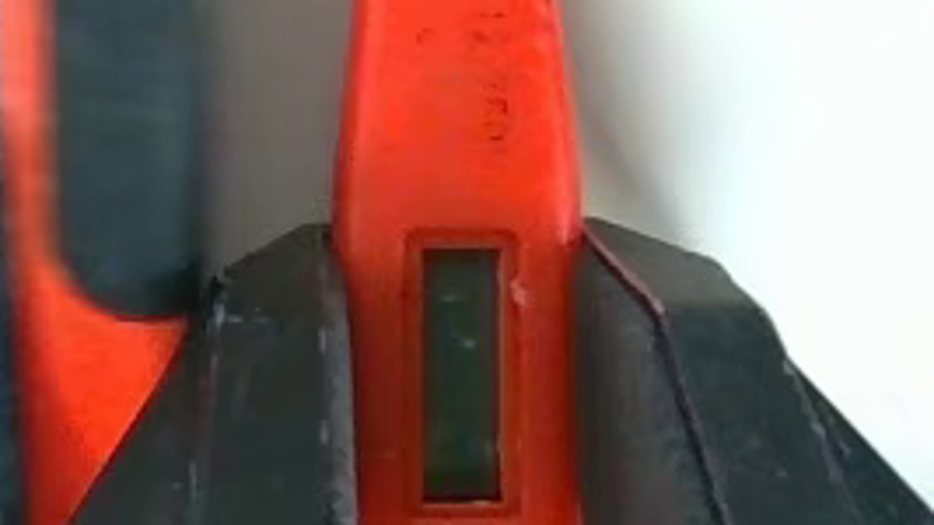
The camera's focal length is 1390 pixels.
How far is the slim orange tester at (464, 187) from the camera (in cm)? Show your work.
Actual span: about 1.6 cm
Endpoints: (334, 187), (578, 187)
Span in pixels = 578 - 334 = 244 px
Depth = focal length * actual span / span in pixels = 1390 * 1.6 / 244 = 9.1 cm
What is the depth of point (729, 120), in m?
0.106
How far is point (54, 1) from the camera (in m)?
0.089
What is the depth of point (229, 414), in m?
0.074
